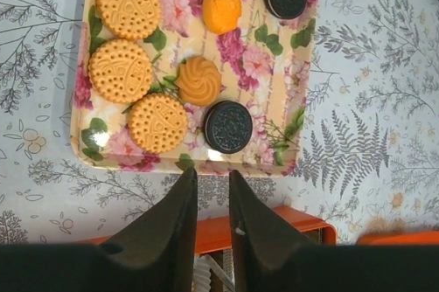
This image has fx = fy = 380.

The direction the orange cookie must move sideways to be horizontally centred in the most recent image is right.
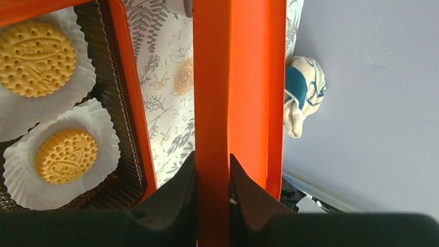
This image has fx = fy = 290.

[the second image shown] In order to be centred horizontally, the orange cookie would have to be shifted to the right.
